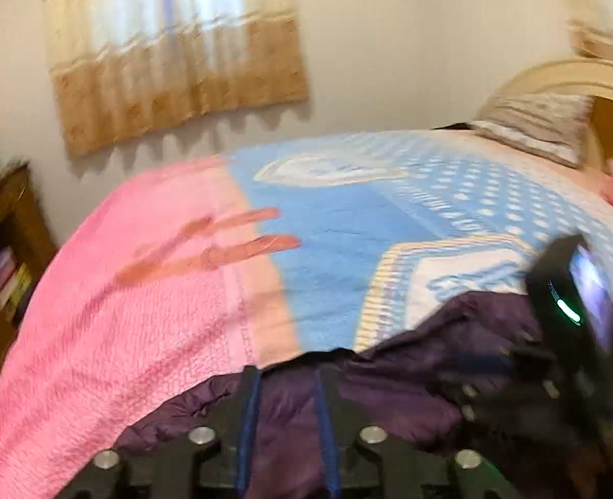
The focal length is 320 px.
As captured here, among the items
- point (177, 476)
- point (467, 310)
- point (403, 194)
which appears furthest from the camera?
point (403, 194)

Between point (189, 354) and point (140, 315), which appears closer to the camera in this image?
point (189, 354)

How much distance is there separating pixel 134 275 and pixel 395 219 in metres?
0.416

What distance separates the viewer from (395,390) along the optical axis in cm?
22.0

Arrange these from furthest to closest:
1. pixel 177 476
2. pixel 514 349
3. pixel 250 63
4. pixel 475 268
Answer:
1. pixel 250 63
2. pixel 475 268
3. pixel 514 349
4. pixel 177 476

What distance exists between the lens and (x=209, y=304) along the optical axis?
350 mm

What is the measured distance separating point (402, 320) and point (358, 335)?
0.054m

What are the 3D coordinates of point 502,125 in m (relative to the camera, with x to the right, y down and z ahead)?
(0.947, -0.634, 1.230)

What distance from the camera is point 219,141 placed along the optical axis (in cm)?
178.7

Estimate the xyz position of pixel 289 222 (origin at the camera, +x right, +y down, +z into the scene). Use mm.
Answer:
(-29, -45, 529)

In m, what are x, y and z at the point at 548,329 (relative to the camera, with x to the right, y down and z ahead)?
(0.124, 0.034, 0.121)

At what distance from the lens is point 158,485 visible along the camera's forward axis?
2.05 inches

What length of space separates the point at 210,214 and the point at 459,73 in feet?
6.482

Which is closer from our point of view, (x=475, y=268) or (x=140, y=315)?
(x=140, y=315)

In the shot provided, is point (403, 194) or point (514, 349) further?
point (403, 194)

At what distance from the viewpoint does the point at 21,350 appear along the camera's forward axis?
0.273m

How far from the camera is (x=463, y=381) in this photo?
0.207m

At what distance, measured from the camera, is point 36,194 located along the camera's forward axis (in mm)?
1461

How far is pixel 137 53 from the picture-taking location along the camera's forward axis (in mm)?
1329

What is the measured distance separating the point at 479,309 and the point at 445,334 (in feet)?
0.165

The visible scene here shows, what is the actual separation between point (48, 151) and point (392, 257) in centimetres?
204.8

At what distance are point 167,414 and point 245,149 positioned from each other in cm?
99.4

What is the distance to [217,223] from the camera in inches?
21.60
